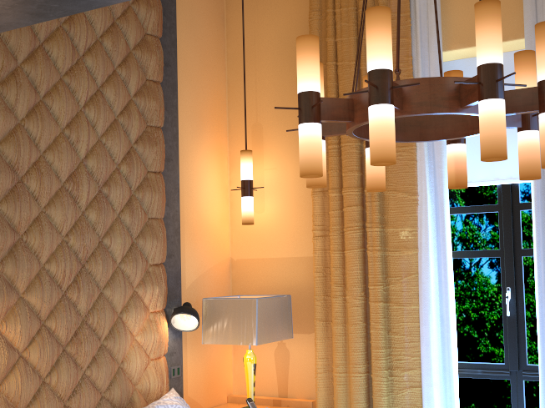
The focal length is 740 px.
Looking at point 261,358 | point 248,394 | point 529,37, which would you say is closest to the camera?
point 529,37

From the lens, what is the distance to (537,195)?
14.5 feet

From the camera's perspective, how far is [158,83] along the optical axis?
4.80 m

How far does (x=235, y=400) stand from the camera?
5.36 m

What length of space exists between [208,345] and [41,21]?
13.1ft

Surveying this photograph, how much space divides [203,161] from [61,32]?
156cm

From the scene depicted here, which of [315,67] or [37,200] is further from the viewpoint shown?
[37,200]

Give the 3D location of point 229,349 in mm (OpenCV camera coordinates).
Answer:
(-322, 1079, 5467)

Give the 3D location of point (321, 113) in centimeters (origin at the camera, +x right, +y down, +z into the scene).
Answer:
(19, -34, 281)

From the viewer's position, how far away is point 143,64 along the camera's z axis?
15.4 feet

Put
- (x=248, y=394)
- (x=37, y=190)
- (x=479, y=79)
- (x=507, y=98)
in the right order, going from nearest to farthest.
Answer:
(x=479, y=79) < (x=507, y=98) < (x=37, y=190) < (x=248, y=394)

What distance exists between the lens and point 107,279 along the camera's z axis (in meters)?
4.23

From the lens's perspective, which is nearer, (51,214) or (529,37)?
(51,214)

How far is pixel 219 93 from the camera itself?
5594 mm

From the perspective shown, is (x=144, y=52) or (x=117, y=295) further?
(x=144, y=52)

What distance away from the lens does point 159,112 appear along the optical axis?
4754 mm

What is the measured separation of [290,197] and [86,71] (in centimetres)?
179

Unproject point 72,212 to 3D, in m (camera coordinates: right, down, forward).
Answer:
(-1.08, 0.05, 4.01)

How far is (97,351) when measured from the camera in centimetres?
415

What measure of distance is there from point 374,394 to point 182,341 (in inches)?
51.1

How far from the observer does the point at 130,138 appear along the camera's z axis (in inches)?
178

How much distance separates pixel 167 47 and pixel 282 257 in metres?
1.67

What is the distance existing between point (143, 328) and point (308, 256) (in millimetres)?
1297
